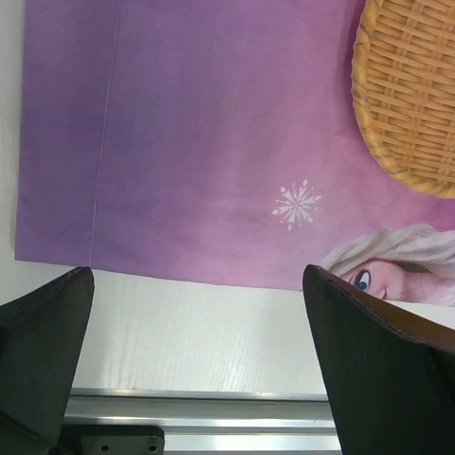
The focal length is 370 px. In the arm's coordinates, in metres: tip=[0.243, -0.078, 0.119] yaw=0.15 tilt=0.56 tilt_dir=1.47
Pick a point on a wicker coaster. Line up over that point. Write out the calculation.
Wicker coaster: pixel (422, 63)
Going straight down, the gripper lands at: (174, 207)
Gap right in the picture: about 0.156 m
Gap up in the picture: about 0.088 m
Picture right, in the arm's axes = (cos(yaw), sin(yaw)) = (cos(0.15), sin(0.15)) = (0.989, 0.149)
Picture up, in the arm's axes = (-sin(yaw), cos(yaw)) = (-0.149, 0.989)
Move = gap right * picture right + gap up * picture up = 0.156 * (0.989, 0.149) + 0.088 * (-0.149, 0.989) = (0.141, 0.110) m
New position = tip + move = (0.243, -0.078) + (0.141, 0.110) = (0.384, 0.032) m
Distance to move = sqrt(0.141^2 + 0.110^2) = 0.179 m
Already lined up (within 0.02 m)? 0.179 >= 0.02, so no
